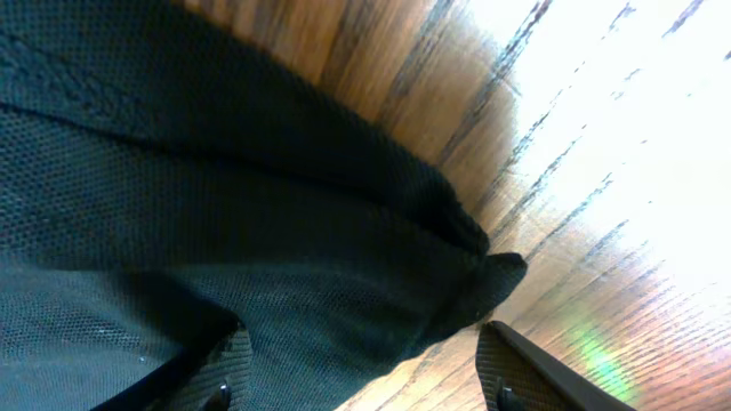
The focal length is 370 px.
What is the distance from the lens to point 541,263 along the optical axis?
3.29 inches

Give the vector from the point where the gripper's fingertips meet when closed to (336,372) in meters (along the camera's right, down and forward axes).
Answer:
(-0.007, 0.012, 0.008)

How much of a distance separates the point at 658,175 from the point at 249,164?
74 mm

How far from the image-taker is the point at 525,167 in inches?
2.62

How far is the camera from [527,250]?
8.1cm

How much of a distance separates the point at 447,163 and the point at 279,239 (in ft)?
0.108

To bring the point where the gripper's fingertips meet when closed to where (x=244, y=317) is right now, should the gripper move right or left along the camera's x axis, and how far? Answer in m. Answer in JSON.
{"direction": "left", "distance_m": 0.027}

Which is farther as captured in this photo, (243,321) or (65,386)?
(65,386)

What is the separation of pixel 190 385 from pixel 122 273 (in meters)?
0.026

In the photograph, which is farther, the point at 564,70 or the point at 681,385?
the point at 681,385

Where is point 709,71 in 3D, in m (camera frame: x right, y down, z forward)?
(0.053, -0.020, 0.056)

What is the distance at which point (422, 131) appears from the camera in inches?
2.42

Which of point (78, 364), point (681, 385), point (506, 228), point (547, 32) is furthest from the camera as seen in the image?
point (681, 385)

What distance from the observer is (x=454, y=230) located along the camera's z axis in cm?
7.0

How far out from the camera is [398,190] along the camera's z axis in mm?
65

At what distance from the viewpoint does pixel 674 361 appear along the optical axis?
0.380 feet

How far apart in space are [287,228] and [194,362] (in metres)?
0.031

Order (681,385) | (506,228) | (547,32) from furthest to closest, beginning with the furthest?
(681,385)
(506,228)
(547,32)

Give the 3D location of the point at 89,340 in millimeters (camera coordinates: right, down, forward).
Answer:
(-66, 33, 89)

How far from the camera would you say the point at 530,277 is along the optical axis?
8.7cm

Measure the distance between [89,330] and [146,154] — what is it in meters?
0.057

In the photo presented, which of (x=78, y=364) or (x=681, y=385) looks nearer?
(x=78, y=364)

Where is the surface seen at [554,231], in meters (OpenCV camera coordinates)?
(0.040, 0.006, 0.077)

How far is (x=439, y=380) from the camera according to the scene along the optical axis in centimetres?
12.0

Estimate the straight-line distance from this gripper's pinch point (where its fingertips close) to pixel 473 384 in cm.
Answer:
5.3

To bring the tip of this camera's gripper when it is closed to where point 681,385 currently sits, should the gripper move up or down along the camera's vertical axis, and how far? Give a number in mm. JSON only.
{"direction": "down", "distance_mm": 28}

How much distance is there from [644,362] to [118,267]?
0.147 metres
